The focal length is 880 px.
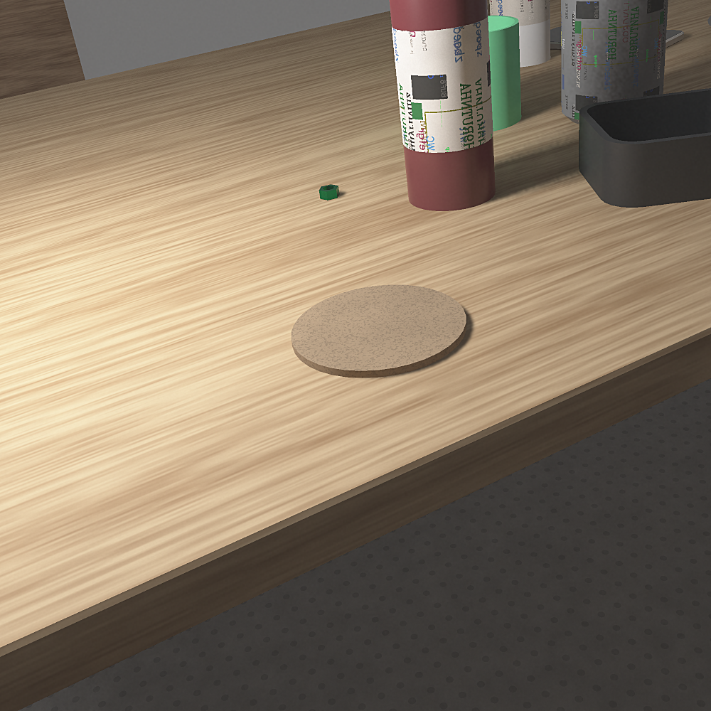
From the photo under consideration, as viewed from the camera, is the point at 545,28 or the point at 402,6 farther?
the point at 545,28

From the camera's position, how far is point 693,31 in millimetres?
934

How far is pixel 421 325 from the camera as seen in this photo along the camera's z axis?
44.3 centimetres

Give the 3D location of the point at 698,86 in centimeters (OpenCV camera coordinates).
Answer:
(29.6, -23.3, 75.8)

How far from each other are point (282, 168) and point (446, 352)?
0.335m

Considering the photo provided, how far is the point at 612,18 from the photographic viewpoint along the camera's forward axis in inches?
25.43

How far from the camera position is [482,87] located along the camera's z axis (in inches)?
21.67

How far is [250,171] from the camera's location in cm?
70.6

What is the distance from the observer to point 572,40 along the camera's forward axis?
67.3 centimetres

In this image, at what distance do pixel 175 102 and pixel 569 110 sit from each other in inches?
17.48

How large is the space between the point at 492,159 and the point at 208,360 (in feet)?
0.826

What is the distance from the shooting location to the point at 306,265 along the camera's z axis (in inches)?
21.03

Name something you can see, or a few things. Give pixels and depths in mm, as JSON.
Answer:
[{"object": "coaster", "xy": [378, 330], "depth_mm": 444}]

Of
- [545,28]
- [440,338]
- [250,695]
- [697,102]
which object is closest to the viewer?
[440,338]

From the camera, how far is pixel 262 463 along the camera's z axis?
0.366 meters

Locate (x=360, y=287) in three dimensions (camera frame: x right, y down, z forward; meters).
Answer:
(0.003, -0.039, 0.499)

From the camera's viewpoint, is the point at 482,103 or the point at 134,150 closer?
the point at 482,103

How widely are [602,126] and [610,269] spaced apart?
18.1 cm
